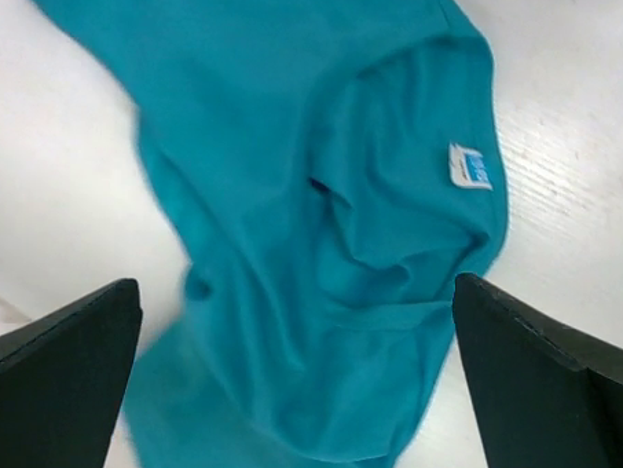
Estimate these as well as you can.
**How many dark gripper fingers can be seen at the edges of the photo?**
Two fingers

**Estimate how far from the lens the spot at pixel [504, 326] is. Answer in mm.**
Maybe 108 millimetres.

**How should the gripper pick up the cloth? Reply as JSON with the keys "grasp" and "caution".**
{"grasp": "Pinch a raised fold of the fabric between the two fingers and lift slowly.", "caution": "The cloth is soft and loosely bunched, so expect it to droop and drag as it rises."}

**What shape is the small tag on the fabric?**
The tag is roughly rectangular.

